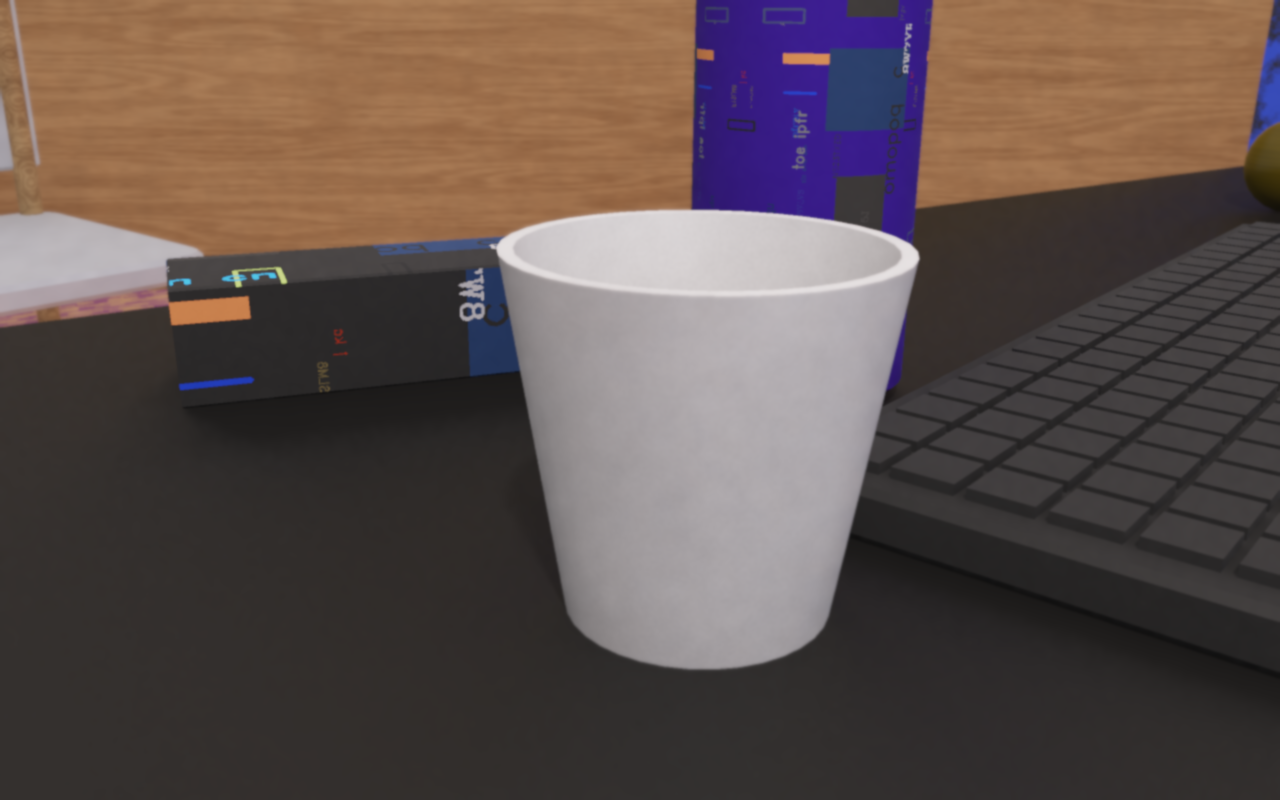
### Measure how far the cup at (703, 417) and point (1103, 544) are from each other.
4.0 inches.

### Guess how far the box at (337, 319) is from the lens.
14.4 inches.

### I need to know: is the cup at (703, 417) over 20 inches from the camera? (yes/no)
No.

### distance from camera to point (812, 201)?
13.0 inches.

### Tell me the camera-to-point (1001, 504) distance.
10.1 inches.

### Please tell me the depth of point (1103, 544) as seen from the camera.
9.5 inches.

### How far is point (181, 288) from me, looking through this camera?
13.6 inches.

